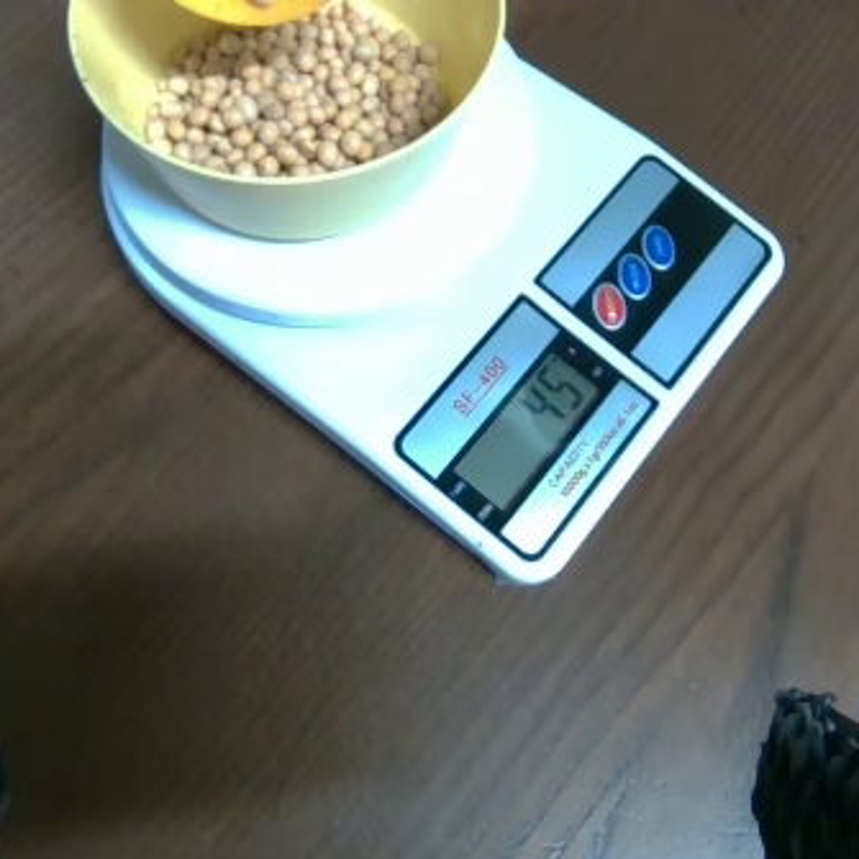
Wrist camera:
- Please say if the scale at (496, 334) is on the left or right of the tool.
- right
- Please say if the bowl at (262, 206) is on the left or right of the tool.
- left
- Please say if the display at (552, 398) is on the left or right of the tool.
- right
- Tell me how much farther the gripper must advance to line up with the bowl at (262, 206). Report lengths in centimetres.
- 15.9 cm
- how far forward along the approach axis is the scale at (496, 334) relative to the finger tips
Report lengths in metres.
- 0.181 m
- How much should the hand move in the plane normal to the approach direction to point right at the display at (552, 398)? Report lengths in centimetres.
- right 5.2 cm / down 2.3 cm
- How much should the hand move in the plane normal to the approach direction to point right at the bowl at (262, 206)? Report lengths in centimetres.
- left 3.2 cm / up 3.6 cm
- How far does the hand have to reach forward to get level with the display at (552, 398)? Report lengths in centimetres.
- 16.9 cm
